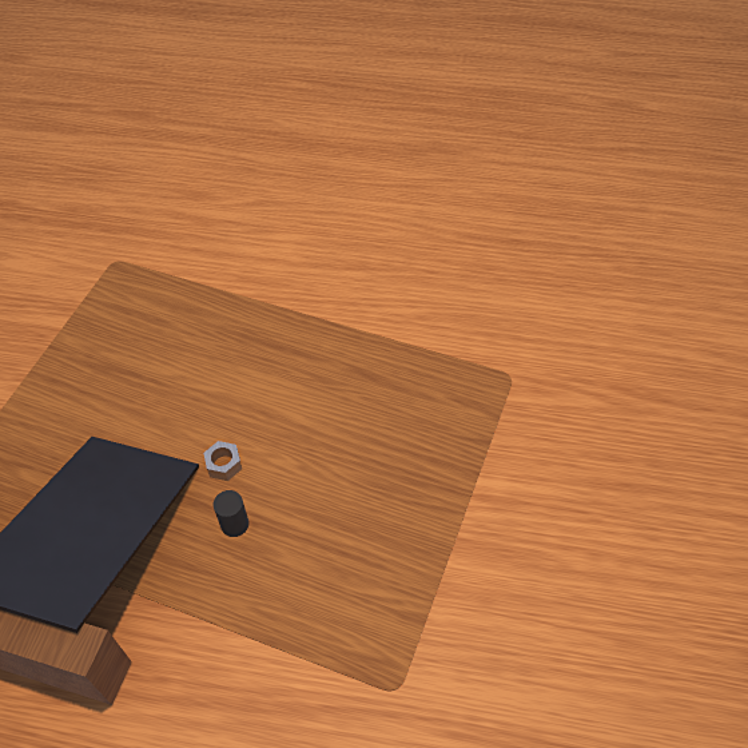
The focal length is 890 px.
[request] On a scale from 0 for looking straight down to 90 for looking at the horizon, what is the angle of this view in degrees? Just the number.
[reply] 36
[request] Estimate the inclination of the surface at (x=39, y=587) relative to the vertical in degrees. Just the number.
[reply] 68
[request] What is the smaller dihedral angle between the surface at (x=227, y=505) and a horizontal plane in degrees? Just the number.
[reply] 0
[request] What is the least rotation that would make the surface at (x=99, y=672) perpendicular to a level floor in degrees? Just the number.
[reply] 0
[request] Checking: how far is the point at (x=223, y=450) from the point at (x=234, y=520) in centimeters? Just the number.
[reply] 7.3
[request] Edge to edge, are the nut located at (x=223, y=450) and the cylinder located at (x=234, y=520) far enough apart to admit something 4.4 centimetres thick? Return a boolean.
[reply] False
